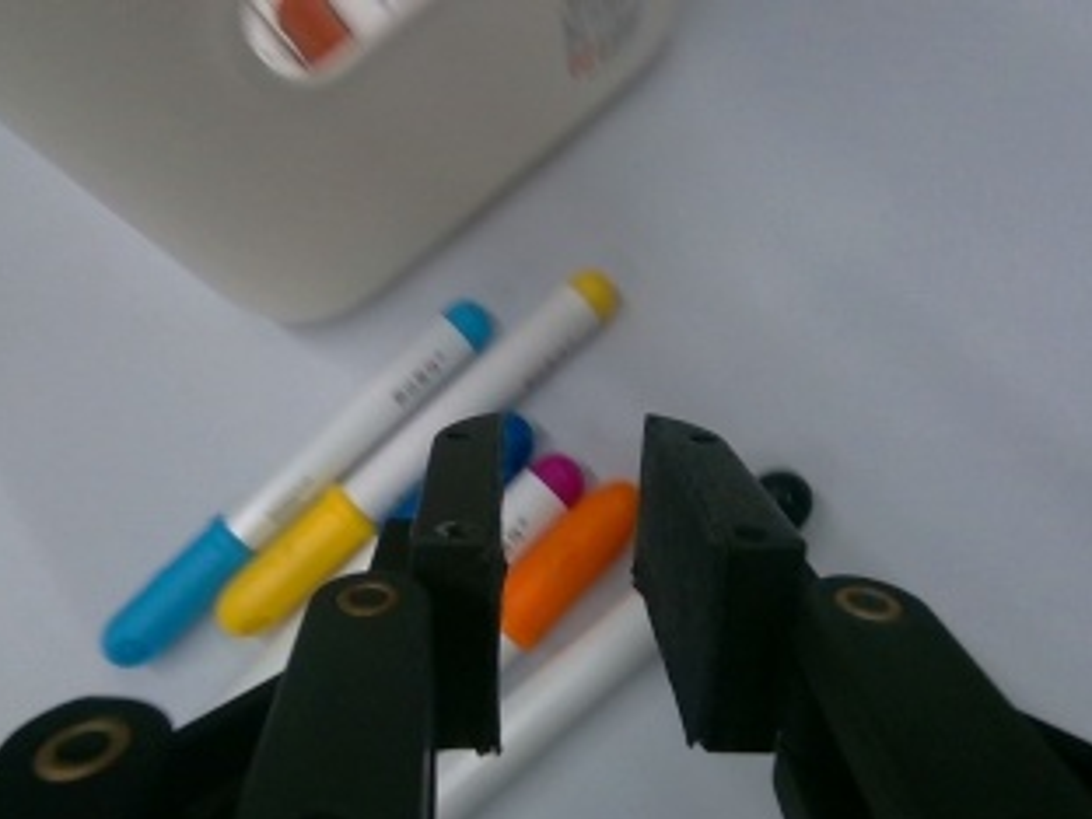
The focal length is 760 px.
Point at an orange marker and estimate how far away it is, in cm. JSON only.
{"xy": [575, 551], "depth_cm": 18.3}
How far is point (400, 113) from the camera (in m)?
0.169
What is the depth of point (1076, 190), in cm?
19.9
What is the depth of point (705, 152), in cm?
22.3
